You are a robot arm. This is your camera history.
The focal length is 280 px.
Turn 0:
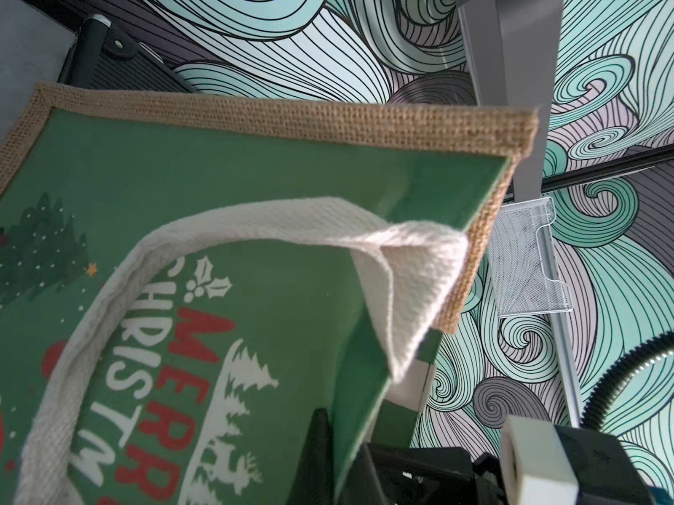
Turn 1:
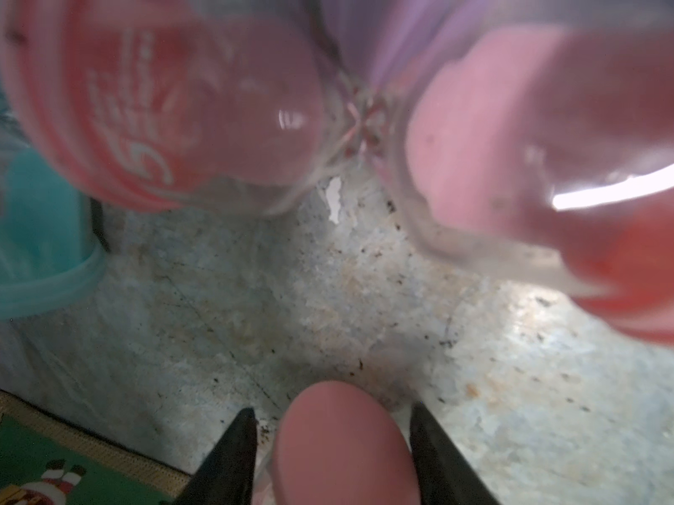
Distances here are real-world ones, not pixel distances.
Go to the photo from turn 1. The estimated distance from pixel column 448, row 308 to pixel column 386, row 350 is 2.4 cm.
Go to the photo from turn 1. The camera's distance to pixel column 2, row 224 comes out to 7.6 cm.
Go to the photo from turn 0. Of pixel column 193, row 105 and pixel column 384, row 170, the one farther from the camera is pixel column 193, row 105.
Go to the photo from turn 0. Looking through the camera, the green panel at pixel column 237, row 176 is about 13.0 cm away.
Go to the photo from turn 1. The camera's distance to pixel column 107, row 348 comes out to 13.8 cm.
